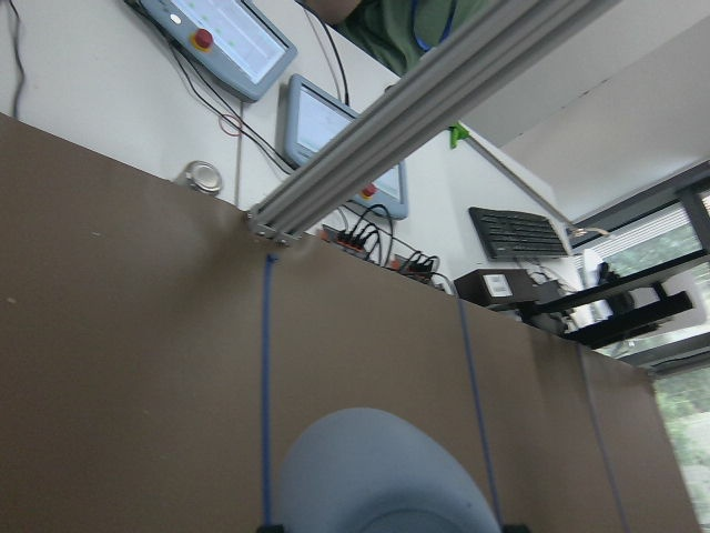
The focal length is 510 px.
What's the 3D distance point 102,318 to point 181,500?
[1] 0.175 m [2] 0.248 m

[1]

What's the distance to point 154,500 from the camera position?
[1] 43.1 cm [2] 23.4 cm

[1]

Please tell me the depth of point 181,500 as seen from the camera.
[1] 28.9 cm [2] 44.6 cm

[2]

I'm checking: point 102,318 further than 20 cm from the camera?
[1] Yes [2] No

[1]

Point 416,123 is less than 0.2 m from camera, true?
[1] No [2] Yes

[1]

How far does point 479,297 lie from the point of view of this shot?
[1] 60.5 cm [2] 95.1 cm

[2]

